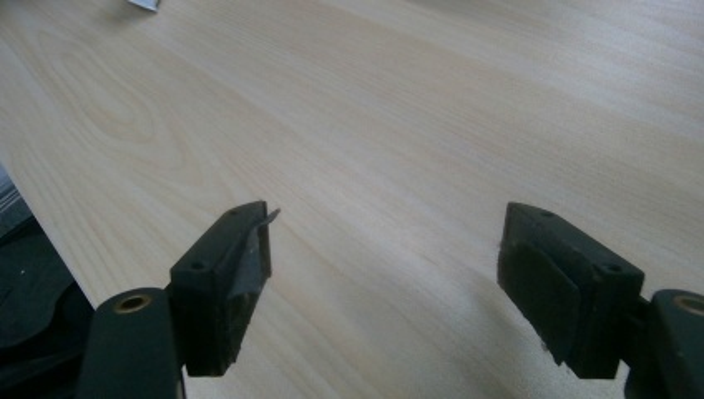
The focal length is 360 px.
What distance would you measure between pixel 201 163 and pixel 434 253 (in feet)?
0.377

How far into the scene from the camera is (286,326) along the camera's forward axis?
127 millimetres

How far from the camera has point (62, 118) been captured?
20.7 cm

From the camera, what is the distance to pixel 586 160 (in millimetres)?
137

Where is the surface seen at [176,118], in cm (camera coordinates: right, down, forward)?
(-9.2, -4.2, 19.0)

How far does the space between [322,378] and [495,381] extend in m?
0.053

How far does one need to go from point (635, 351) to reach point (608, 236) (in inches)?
2.76

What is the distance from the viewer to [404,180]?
14.7 centimetres

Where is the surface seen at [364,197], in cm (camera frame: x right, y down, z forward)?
(0.5, -0.1, 14.6)

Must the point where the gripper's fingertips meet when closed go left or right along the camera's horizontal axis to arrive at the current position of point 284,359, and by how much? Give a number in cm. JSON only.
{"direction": "left", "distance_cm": 3.1}

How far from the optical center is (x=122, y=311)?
0.061 metres

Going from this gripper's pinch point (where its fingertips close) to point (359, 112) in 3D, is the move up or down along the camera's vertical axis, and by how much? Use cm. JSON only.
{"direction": "up", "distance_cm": 4.7}

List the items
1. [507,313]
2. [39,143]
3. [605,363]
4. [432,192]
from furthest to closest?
[39,143], [432,192], [507,313], [605,363]

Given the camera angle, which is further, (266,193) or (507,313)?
(266,193)

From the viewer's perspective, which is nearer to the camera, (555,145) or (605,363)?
(605,363)

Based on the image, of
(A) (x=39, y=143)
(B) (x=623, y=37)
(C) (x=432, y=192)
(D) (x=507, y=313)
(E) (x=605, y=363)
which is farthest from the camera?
(A) (x=39, y=143)

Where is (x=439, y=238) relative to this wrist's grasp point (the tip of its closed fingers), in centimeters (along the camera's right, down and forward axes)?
(2.3, 0.8, 2.0)

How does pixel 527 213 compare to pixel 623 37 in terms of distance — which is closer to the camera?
pixel 527 213

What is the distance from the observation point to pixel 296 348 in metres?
0.122

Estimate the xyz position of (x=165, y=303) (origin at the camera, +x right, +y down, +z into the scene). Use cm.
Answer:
(-3.2, 1.8, 6.3)

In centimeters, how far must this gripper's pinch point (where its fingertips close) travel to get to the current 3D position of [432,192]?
3.9

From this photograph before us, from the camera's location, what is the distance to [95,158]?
186 mm

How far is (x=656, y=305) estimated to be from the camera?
6.1cm

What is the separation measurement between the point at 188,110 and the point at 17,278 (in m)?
0.178

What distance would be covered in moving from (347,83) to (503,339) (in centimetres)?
13.1

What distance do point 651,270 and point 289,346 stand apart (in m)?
0.121

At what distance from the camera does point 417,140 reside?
15.5 cm
